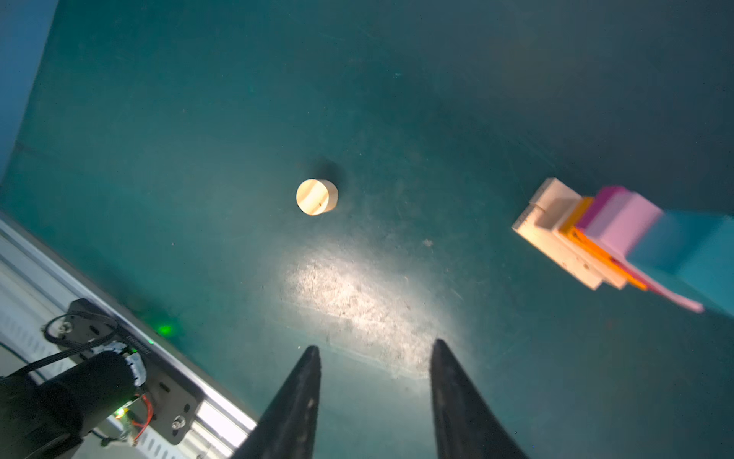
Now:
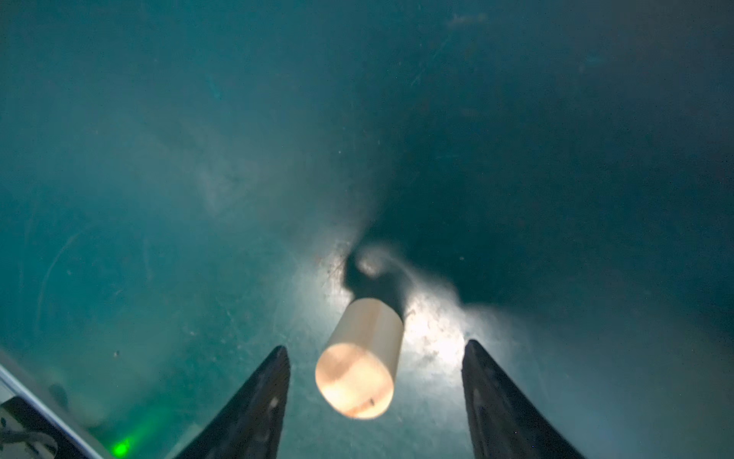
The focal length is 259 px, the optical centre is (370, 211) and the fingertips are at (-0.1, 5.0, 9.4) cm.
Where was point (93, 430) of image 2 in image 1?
[143, 318]
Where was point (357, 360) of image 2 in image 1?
[316, 184]
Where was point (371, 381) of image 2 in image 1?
[321, 190]
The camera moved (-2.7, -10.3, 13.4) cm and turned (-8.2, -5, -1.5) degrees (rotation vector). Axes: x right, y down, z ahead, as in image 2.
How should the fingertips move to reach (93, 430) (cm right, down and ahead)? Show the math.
In image 1: (143, 318)
Lens distortion: small
Corrected for the turn = (143, 318) rotated by (8.2, 5, 1.5) degrees = (187, 266)
Disparity in y = 266 - 430 = -164 px
Pixels from centre = 266 - 211 = 55 px
Depth = (focal length * move down - pixels from centre * move ahead) / disparity = (259 * (-10.3) - 55 * 13.4) / (-164) = (-2667.7 - 737) / (-164) = -3404.7 / (-164) = 20.8 cm
Right of the camera ≈ -22.2 cm
Down from the camera ≈ 16.5 cm
From the fingertips = (right, down, depth) - fingertips = (-22.2, 16.5, 20.8) - (-0.1, 5.0, 9.4) = (-22.1, 11.5, 11.4) cm
If I closed now, would that point be between the fingertips? no
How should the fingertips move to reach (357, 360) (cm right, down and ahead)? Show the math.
In image 1: (316, 184)
Lens distortion: small
Corrected for the turn = (316, 184) rotated by (8.2, 5, 1.5) degrees = (339, 145)
Disparity in y = 145 - 360 = -215 px
Pixels from centre = 145 - 211 = -66 px
Depth = (focal length * move down - pixels from centre * move ahead) / disparity = (259 * (-10.3) - (-66) * 13.4) / (-215) = (-2667.7 - (-884.4)) / (-215) = -1783.3 / (-215) = 8.3 cm
Right of the camera ≈ -0.4 cm
Down from the camera ≈ 4.5 cm
From the fingertips = (right, down, depth) - fingertips = (-0.4, 4.5, 8.3) - (-0.1, 5.0, 9.4) = (-0.3, -0.5, -1.1) cm
If I closed now, would that point be between the fingertips? yes
